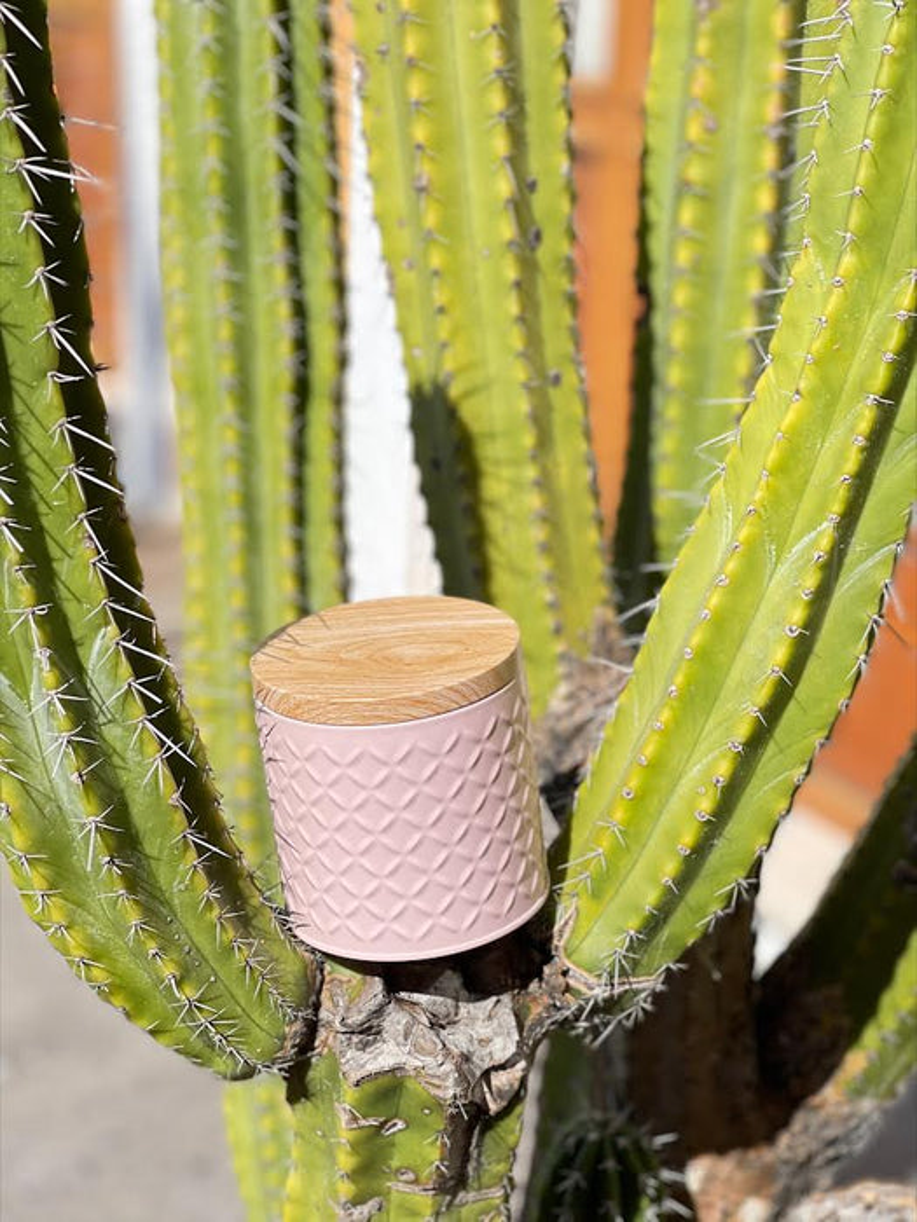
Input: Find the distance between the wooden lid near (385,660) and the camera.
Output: ~0.779 meters.
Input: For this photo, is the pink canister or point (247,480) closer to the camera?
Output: The pink canister.
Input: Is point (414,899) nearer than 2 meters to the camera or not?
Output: Yes.
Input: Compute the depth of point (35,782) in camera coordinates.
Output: ~0.744 meters.
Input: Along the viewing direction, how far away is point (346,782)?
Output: ~0.751 meters.
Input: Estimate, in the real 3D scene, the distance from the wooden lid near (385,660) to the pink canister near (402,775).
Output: ~0.052 meters.
